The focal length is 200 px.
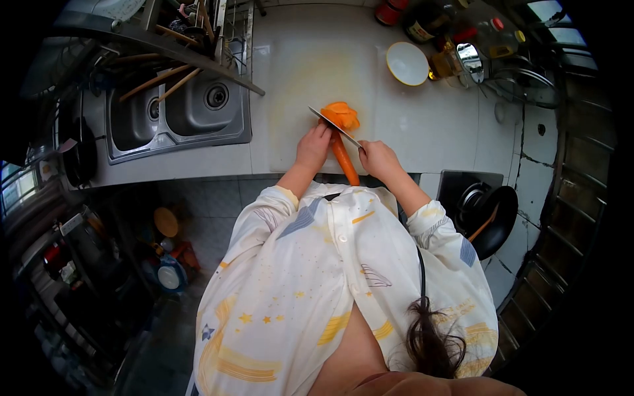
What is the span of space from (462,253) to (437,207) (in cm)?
11.4

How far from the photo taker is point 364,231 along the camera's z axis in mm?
302

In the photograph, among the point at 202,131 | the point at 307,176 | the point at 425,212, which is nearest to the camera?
the point at 425,212

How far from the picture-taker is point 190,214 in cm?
140.5

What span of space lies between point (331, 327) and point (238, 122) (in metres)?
0.56

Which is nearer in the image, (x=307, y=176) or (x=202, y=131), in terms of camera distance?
(x=307, y=176)

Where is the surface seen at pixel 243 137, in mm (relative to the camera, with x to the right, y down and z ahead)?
(-205, -173, 551)

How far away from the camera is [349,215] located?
0.35 metres

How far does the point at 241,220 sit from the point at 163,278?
142.0cm

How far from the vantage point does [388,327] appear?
17.9 cm

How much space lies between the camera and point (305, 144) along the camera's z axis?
1.482 ft

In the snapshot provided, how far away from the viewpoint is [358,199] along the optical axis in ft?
1.24

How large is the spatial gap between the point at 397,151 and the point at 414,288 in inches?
18.42

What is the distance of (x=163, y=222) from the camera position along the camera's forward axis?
117.9 cm

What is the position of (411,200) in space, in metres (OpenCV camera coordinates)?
(0.200, 0.008, 0.380)

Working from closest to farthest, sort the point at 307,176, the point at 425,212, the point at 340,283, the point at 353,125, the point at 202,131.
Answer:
the point at 340,283 < the point at 425,212 < the point at 307,176 < the point at 353,125 < the point at 202,131

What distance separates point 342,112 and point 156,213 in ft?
4.76

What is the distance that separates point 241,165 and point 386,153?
1.366 feet

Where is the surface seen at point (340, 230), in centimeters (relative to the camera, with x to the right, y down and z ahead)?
(4.5, 5.5, 32.8)

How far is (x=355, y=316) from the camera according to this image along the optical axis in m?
0.20

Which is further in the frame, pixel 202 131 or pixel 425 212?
pixel 202 131

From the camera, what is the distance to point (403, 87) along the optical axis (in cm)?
49.3
